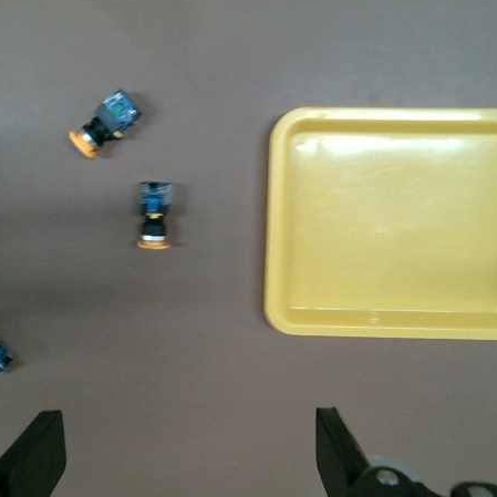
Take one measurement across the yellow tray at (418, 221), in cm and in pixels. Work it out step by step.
True size ~ 26.2 cm
Opposite edges: (415, 336), (420, 109)
Size in pixels = sqrt((420 - 415)**2 + (336 - 109)**2) = 227 px
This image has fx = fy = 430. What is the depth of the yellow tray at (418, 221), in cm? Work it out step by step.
Distance from the camera = focal length * true size / size in pixels = 430 * 26.2 / 227 = 49.6 cm
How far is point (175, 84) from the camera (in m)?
0.49
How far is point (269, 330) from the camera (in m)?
0.55
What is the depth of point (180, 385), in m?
0.58
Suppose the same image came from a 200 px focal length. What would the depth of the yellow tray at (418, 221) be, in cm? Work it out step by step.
Distance from the camera = focal length * true size / size in pixels = 200 * 26.2 / 227 = 23.1 cm
